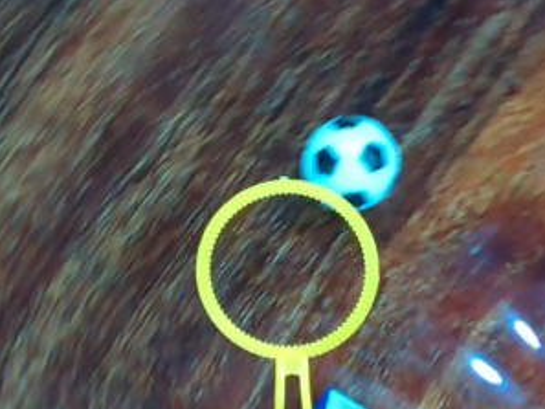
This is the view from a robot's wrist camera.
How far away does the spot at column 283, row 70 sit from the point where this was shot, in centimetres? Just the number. 33
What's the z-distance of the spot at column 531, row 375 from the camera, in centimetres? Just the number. 33
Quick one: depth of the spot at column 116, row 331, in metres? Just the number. 0.34
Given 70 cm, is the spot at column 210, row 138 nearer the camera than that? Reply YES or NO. YES
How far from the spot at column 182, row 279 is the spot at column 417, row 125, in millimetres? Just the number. 113
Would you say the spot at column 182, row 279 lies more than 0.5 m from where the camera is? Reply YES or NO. NO
